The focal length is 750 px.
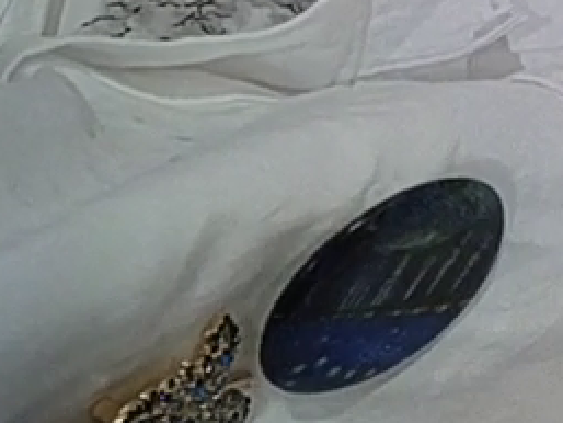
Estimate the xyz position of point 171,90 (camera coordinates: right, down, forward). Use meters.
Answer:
(-0.040, -0.044, 0.267)

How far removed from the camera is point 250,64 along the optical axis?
262 millimetres

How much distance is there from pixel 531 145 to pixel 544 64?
0.101 feet

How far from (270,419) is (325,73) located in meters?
0.118

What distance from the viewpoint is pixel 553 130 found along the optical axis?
0.236m

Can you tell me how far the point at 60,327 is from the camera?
87 millimetres

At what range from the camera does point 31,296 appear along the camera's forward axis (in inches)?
3.28

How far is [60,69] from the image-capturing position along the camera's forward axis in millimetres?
287

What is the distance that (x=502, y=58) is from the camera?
9.73 inches

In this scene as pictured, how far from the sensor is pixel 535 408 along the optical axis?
20.7cm

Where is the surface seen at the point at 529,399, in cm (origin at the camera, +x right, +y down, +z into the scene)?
(7.3, 5.6, 20.8)

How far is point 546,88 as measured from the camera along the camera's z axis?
0.241 metres

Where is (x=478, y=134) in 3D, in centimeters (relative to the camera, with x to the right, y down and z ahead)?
(6.4, -2.3, 23.7)

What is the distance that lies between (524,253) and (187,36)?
0.150m

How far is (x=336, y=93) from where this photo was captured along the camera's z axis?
253 mm
